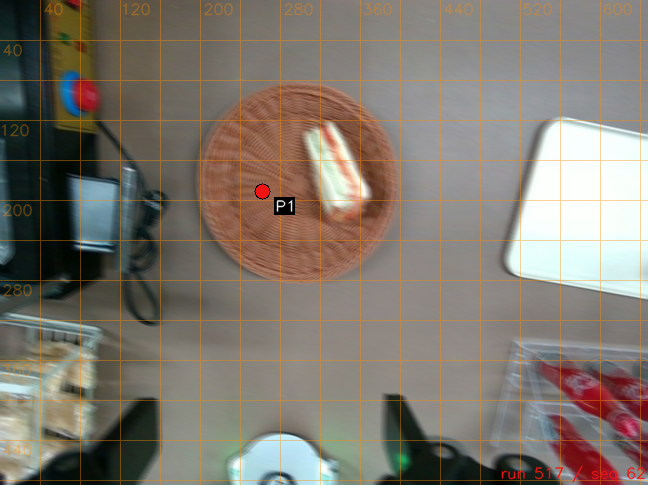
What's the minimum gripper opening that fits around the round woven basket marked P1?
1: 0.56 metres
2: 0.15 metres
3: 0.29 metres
3
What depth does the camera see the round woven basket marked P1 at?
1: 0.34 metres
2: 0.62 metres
2
